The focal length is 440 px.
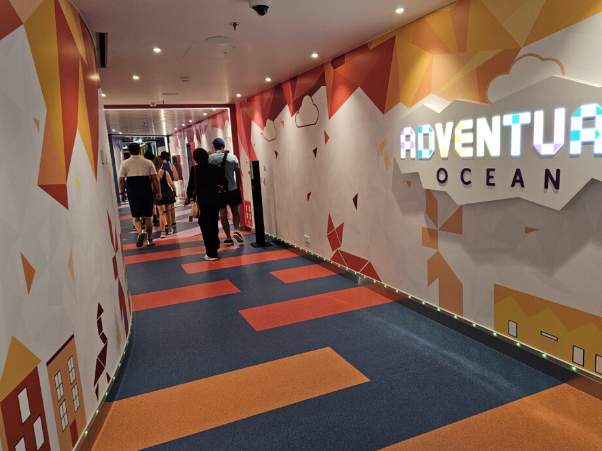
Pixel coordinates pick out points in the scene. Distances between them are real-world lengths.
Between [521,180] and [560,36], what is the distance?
0.89m

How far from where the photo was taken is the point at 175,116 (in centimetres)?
1112

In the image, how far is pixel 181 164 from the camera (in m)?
17.0

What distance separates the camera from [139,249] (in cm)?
779

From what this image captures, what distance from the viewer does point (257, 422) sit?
8.61 ft

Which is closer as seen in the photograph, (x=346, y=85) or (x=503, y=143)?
(x=503, y=143)

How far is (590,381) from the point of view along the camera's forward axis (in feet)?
8.75

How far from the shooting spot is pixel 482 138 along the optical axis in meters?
3.20

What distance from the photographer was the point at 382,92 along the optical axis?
4423mm

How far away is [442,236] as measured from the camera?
3.76 meters

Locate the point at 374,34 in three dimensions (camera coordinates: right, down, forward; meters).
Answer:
(0.73, -1.89, 4.35)

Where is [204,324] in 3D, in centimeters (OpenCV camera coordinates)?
(-91, 94, 421)

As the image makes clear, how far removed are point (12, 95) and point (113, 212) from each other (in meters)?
1.92

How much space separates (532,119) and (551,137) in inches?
7.3

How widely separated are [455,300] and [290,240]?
391 centimetres

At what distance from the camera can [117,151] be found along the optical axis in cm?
1944

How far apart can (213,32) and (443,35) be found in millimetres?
2016

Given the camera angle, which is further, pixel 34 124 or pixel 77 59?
pixel 77 59

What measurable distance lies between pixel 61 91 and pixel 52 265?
101 centimetres

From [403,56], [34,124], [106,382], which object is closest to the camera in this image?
[34,124]

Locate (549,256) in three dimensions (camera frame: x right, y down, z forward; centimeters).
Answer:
(163, 21, 284)

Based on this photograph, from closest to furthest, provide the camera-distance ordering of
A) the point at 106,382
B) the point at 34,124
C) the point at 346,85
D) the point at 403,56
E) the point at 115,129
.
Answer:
the point at 34,124 → the point at 106,382 → the point at 403,56 → the point at 346,85 → the point at 115,129

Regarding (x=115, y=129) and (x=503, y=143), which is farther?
(x=115, y=129)
